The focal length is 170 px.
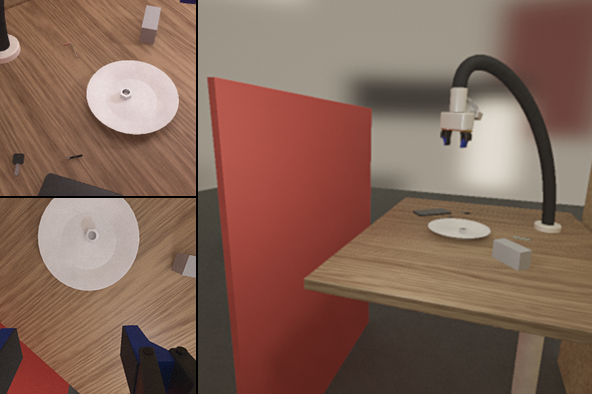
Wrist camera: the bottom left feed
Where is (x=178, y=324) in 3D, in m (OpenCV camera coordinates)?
(0.209, 0.073, 0.441)

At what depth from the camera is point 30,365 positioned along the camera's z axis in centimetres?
68.0

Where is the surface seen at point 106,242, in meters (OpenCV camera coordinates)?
(0.019, -0.117, 0.359)

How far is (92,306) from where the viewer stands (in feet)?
1.37

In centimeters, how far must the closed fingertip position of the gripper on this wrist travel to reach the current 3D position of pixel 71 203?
30.8

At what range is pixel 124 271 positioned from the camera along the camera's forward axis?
0.36 metres

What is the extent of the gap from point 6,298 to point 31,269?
10.4 cm

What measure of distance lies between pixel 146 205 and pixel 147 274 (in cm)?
14.3

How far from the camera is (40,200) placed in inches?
13.00

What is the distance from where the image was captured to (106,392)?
0.52 meters

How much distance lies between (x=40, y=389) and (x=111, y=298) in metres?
0.51

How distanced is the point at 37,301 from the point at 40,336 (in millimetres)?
103

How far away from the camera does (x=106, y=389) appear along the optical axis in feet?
1.70

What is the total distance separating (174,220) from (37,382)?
0.72m

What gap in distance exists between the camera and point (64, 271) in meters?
0.37

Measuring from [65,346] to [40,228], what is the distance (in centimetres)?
30.9

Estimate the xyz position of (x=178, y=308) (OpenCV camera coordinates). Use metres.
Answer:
(0.202, 0.031, 0.424)

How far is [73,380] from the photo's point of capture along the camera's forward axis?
0.50m

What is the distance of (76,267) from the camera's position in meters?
0.38
